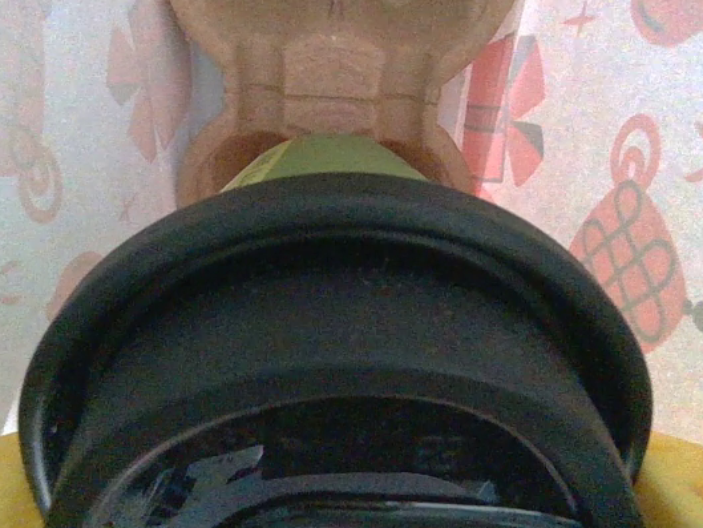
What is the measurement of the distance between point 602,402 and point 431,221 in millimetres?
38

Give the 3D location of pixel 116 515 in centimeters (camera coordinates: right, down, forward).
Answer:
(-2.6, 2.8, 5.7)

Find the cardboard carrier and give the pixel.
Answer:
(332, 16)

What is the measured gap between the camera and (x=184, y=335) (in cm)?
5.9

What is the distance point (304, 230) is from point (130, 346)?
0.086 feet

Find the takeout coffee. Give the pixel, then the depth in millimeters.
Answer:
(332, 335), 54 millimeters

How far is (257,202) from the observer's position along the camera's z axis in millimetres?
60

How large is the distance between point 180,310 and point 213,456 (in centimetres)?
1.8

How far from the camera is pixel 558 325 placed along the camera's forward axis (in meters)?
0.070

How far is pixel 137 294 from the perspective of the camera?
6.4 cm

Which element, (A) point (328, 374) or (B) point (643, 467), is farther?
(B) point (643, 467)

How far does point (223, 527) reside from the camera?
61mm

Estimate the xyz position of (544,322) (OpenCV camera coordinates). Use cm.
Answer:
(2.5, 0.8, 6.9)

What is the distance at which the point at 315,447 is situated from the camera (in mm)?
57

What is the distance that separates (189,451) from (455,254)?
3.8cm

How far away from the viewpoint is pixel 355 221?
0.060 meters

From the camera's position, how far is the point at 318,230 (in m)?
0.061
